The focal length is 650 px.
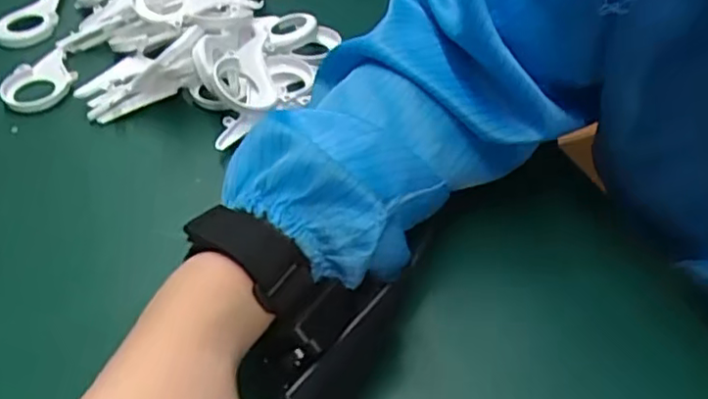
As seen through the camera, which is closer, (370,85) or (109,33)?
(370,85)

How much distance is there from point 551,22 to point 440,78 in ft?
0.201

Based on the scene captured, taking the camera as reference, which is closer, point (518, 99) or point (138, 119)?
point (518, 99)

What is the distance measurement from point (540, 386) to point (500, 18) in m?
0.178

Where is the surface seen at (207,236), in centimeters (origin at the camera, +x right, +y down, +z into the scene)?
(-6.0, 1.5, 26.5)

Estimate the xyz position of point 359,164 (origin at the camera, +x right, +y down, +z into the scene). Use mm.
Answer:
(3, -16, 298)

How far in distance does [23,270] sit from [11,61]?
21.0cm

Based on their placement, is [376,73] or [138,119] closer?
[376,73]

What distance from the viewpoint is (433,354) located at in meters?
0.314

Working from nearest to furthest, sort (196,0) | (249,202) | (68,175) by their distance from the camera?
(249,202) → (68,175) → (196,0)

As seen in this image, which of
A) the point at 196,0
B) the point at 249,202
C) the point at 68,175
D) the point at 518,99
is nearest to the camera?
the point at 249,202

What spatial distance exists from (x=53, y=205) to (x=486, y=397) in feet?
0.893

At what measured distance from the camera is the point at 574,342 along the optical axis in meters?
0.328

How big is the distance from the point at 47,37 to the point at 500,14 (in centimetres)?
36.5

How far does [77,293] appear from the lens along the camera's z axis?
13.22 inches

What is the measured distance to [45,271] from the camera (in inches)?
13.79

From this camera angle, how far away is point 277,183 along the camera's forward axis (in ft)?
0.912

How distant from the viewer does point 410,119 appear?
323mm

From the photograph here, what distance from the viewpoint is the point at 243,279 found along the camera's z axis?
258 millimetres

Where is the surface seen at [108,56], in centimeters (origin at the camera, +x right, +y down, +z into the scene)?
(-18.6, -10.8, 48.9)

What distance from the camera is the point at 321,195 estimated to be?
0.275 meters

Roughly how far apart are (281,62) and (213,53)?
0.052 m

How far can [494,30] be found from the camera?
301mm
